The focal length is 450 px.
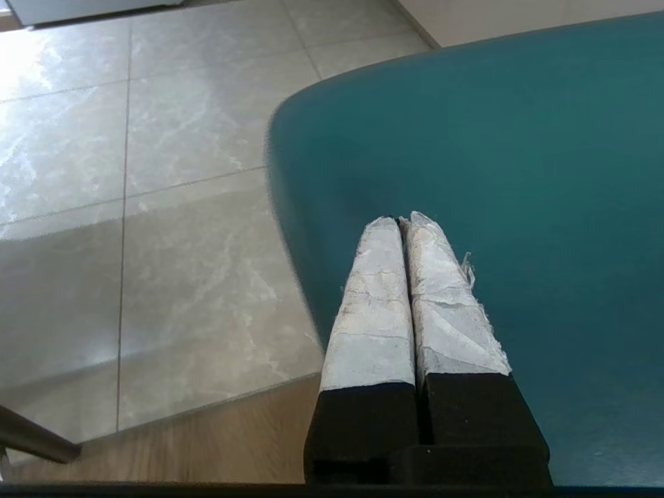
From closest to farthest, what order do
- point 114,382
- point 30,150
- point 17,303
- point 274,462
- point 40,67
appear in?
point 274,462, point 114,382, point 17,303, point 30,150, point 40,67

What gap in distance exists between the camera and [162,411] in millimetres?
793

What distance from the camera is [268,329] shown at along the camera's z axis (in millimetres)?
881

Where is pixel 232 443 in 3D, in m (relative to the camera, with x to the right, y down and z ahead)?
(-0.163, 0.322, 0.749)

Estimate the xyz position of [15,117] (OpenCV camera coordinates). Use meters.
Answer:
(-0.948, -0.394, 1.410)

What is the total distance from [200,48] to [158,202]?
0.78 metres

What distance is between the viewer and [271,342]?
86.3 cm

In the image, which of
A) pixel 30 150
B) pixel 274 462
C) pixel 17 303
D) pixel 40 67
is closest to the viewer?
pixel 274 462

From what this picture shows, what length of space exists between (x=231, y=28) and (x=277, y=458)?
1567mm

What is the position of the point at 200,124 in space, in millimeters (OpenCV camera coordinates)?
(-377, -363, 1337)

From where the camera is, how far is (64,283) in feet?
3.25

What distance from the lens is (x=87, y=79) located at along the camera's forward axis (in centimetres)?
153.4

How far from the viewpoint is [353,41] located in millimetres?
1606

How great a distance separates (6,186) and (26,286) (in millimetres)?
377

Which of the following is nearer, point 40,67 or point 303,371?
point 303,371

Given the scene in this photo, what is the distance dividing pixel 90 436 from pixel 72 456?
3.9 cm

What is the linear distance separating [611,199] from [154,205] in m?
1.07

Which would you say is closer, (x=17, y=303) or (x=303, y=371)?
(x=303, y=371)

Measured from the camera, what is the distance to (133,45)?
1676 millimetres

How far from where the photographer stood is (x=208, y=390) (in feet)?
2.66

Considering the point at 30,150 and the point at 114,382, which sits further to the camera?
the point at 30,150

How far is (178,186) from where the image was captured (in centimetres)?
116.8

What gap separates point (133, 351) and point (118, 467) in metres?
0.21
